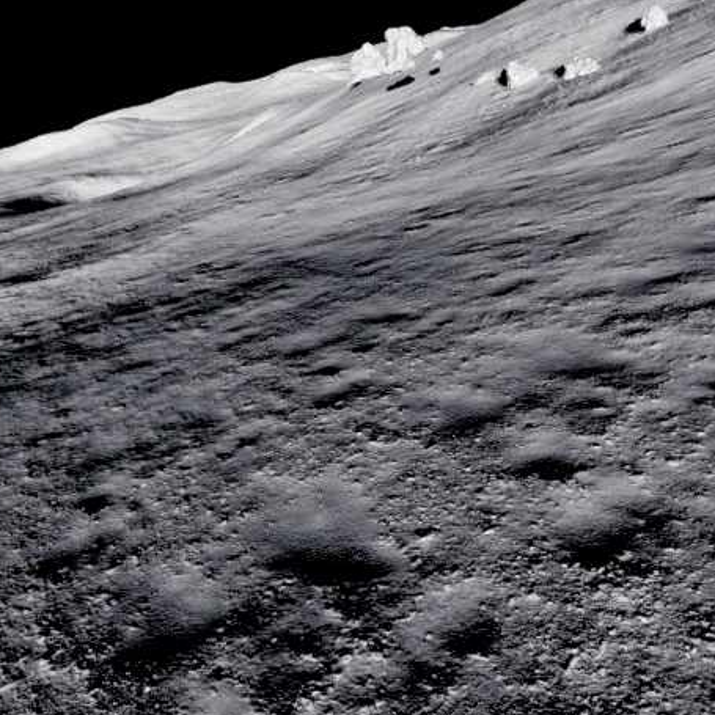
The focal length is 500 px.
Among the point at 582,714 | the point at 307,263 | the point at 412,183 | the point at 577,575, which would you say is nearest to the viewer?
the point at 582,714

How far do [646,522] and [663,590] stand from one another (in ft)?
2.16

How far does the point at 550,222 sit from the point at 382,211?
7.67 metres

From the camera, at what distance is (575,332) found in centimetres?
773

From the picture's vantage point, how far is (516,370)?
7.28 m

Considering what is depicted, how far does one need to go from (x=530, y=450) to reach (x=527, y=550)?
1.36 m

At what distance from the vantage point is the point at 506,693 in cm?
376

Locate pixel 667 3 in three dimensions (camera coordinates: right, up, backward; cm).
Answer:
(1849, 2141, -3111)

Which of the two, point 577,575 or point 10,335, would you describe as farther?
point 10,335

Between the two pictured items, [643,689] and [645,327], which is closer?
[643,689]

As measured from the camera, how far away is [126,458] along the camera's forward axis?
7.74m

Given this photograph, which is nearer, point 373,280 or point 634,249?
point 634,249

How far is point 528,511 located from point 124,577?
4.28m

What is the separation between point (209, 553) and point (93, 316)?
1438 centimetres

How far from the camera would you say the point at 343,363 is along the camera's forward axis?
28.9 feet

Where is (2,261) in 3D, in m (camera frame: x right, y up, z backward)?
(-31.26, 8.44, -40.54)

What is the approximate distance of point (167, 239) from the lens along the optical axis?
2838cm

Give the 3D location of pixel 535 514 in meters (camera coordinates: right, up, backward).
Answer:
(1.63, -1.45, -5.05)

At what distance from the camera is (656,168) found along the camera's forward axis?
13.1 m

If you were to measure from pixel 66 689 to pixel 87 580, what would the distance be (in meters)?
1.29

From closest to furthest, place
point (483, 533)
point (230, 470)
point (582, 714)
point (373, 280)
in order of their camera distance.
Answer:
point (582, 714)
point (483, 533)
point (230, 470)
point (373, 280)

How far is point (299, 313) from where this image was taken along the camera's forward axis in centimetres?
1171

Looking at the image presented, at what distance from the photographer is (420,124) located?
33198mm
